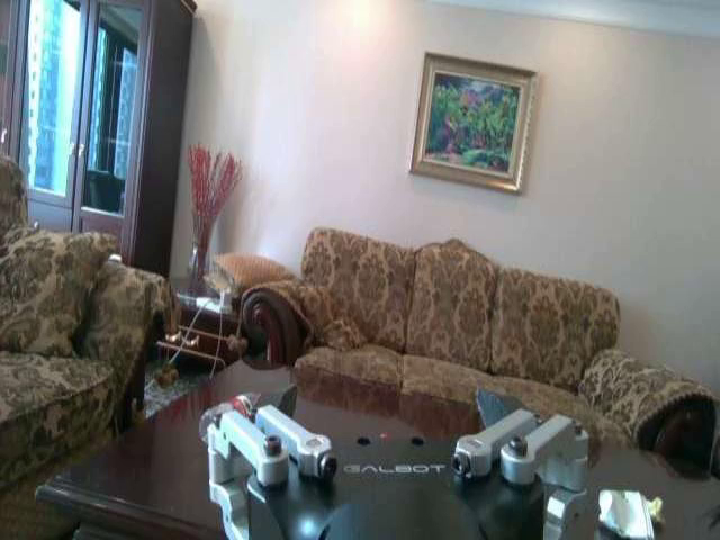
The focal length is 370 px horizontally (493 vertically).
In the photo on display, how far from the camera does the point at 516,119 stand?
253.2 cm

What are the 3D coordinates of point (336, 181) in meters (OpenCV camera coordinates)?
(-0.203, -0.519, 2.700)

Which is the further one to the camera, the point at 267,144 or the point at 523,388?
the point at 267,144

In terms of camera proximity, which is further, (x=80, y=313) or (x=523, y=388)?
(x=523, y=388)

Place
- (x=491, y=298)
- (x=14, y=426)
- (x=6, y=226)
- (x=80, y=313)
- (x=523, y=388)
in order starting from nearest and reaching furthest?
(x=14, y=426) → (x=80, y=313) → (x=6, y=226) → (x=523, y=388) → (x=491, y=298)

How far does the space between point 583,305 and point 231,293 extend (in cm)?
206.7

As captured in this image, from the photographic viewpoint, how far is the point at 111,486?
626 mm

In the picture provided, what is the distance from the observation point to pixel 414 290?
2366mm

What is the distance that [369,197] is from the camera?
8.778 ft

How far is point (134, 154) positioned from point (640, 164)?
11.198 feet

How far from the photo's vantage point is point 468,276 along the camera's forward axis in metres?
2.341

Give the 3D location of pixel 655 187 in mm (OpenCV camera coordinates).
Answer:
(1961, -444, 2448)

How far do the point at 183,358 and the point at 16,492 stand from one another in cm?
106.2

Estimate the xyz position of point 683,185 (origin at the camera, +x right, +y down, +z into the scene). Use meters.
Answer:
(2.131, -0.451, 2.427)

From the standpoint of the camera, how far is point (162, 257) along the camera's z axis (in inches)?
108.53

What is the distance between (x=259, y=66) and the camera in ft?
9.035

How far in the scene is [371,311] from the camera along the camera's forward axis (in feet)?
7.651

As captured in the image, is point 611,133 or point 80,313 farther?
point 611,133

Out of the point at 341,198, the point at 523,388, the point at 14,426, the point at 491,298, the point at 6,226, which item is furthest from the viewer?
the point at 341,198

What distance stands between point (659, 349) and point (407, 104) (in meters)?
2.132

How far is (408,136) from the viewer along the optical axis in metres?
2.637

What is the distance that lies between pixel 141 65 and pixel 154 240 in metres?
0.887

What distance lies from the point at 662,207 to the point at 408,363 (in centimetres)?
193.6
